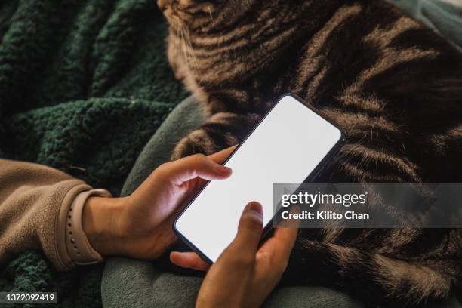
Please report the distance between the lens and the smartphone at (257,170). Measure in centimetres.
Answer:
52.2
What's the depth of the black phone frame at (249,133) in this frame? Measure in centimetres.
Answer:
52.9
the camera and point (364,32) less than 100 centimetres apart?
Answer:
yes
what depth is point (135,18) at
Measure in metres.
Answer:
0.634
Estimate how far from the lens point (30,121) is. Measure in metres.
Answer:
0.599
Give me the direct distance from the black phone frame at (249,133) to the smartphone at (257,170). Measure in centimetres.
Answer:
3.1
